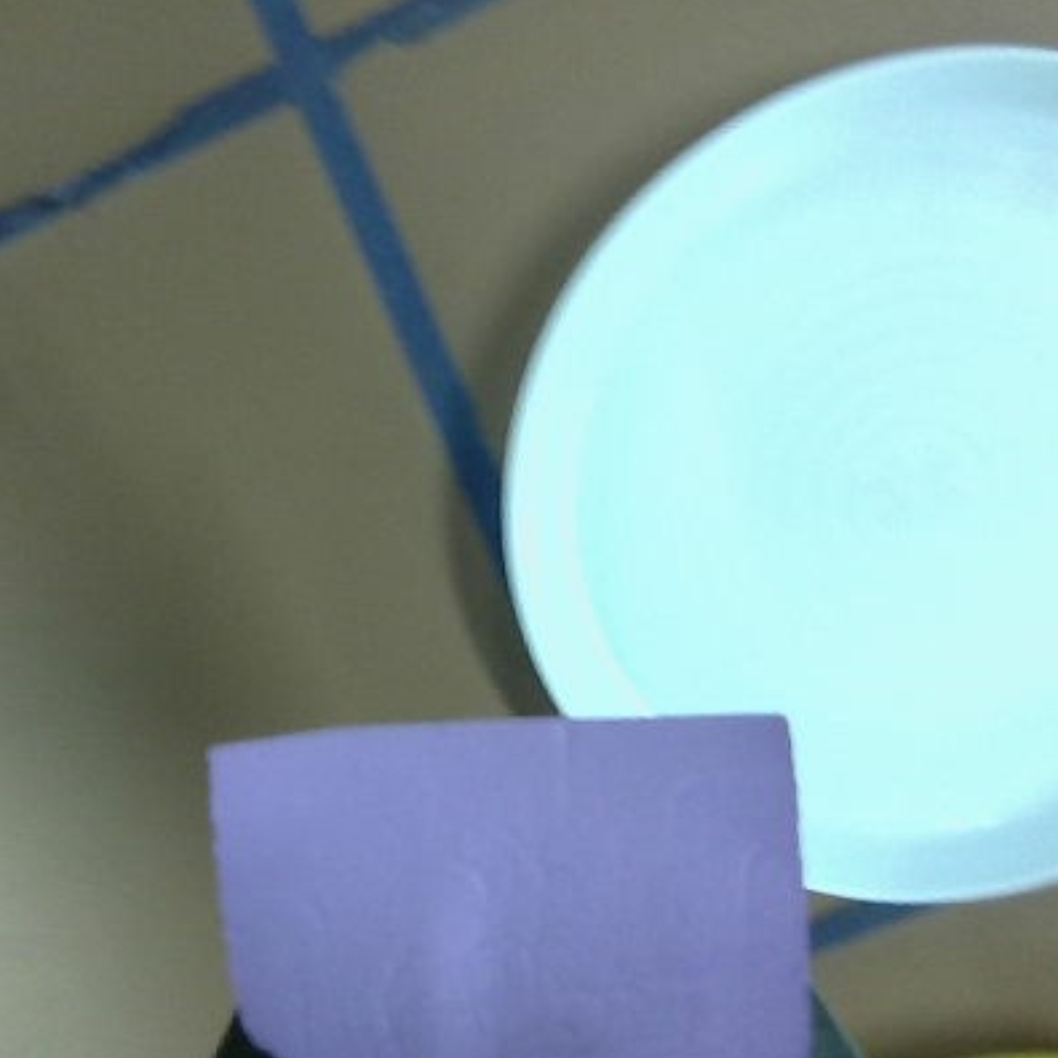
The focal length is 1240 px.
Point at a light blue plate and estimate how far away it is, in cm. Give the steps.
Position in the image: (888, 460)
Opposite edges: (891, 60), (891, 899)
Span in the image = 899 - 60 = 839 px
Real span ~ 18.8 cm
Distance from the camera = focal length * real span / span in the image = 1240 * 18.8 / 839 = 27.8 cm
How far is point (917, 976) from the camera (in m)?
0.308
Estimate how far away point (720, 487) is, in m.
0.283
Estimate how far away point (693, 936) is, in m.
0.125
